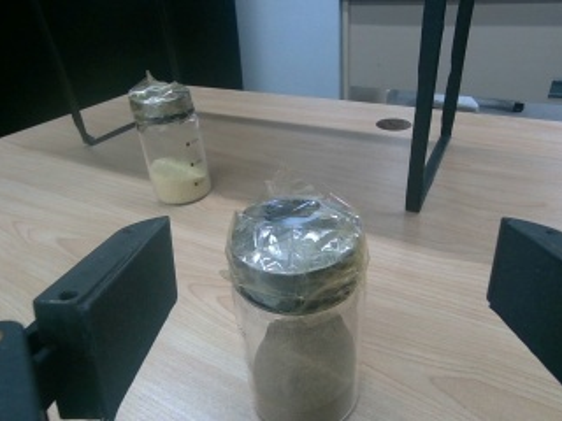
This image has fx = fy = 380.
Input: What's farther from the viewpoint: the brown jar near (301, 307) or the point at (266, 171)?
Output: the point at (266, 171)
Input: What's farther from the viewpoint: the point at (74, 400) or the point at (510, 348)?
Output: the point at (510, 348)
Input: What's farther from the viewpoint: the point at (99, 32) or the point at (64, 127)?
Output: the point at (99, 32)
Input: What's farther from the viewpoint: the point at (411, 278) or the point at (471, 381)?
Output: the point at (411, 278)
